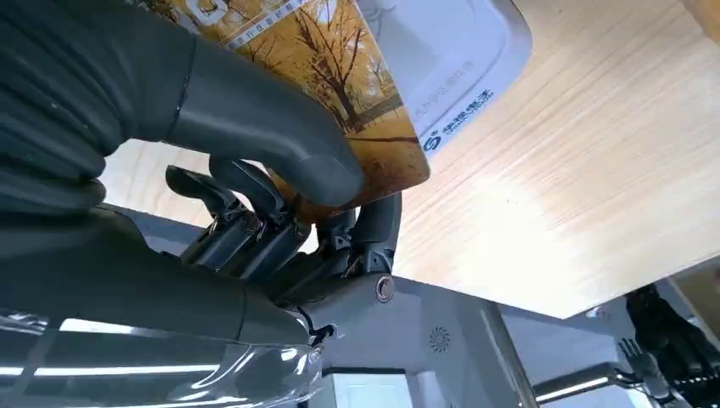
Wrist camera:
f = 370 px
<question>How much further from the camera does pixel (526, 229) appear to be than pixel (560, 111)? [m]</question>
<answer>0.096</answer>
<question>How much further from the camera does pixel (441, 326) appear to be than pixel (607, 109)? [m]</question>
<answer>1.233</answer>
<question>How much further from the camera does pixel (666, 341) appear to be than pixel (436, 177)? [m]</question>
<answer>1.380</answer>
